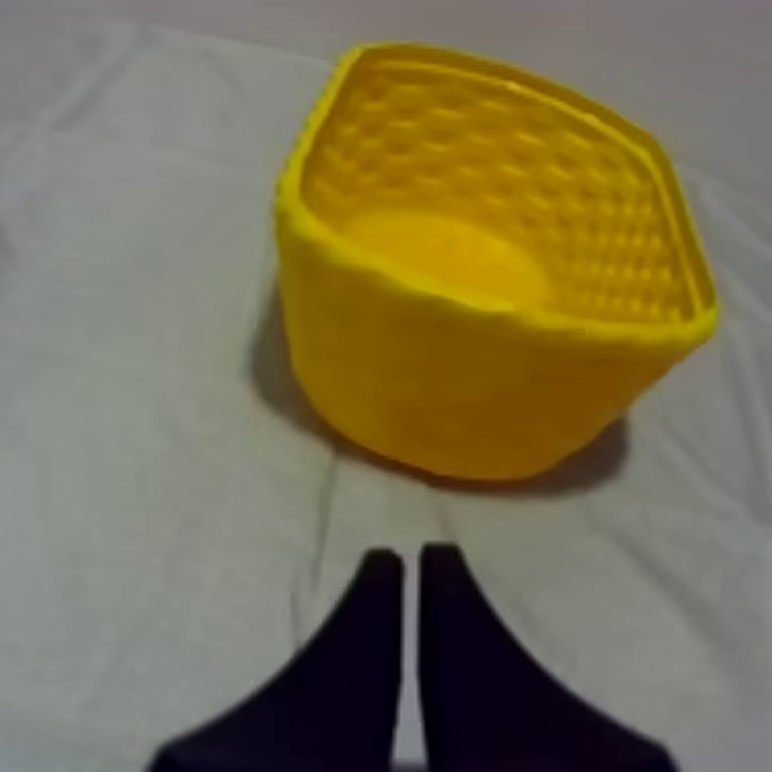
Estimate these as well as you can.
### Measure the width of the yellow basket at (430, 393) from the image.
About 16.3 cm.

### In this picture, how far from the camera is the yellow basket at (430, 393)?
About 29.8 cm.

